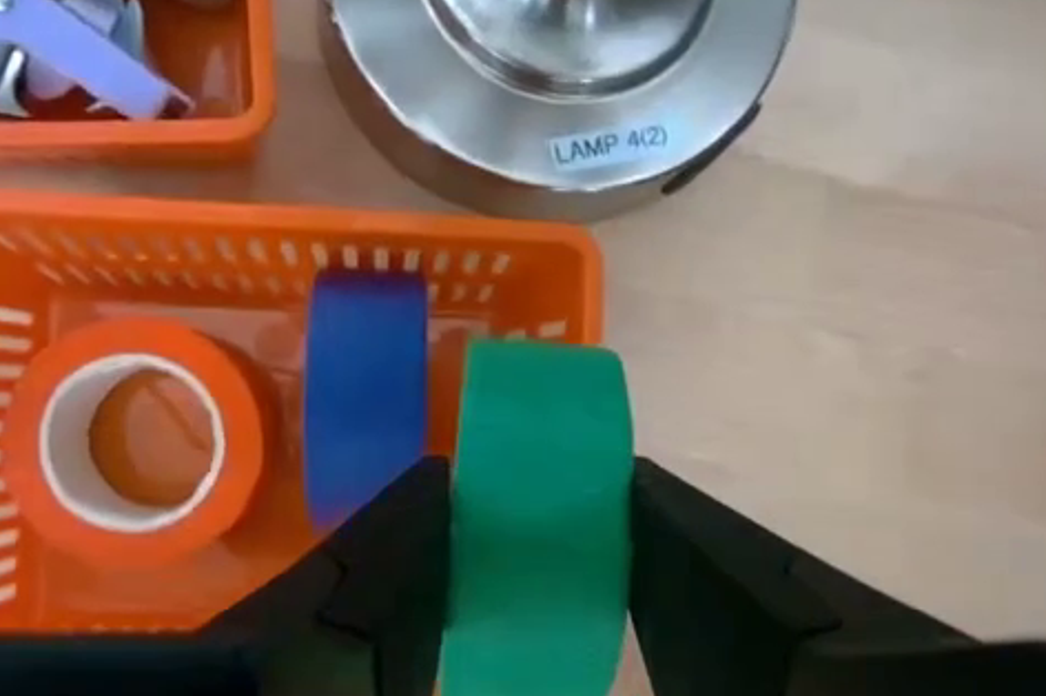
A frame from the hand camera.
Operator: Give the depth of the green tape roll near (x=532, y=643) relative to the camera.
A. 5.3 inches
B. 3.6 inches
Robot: B.
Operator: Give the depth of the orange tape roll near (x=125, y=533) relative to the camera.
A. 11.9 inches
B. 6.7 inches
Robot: B.
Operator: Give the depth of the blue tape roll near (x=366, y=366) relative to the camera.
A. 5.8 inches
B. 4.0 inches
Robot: A.
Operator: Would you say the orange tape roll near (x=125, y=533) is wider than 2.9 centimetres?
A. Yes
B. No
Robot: A.
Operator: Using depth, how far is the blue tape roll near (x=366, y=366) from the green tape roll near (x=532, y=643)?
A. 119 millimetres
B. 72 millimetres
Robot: B.
